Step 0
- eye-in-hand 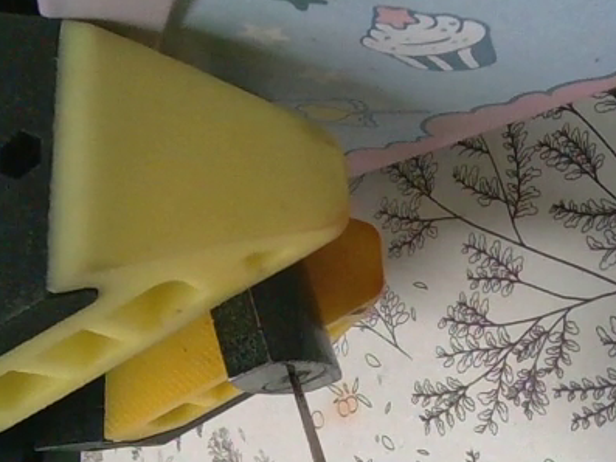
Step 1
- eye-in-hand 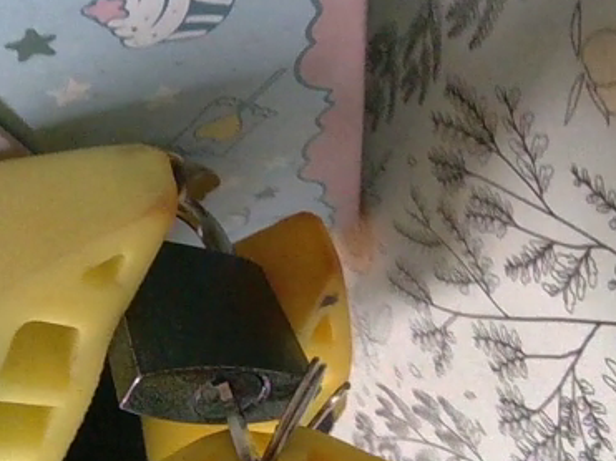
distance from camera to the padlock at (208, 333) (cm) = 10
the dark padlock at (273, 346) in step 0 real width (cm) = 2
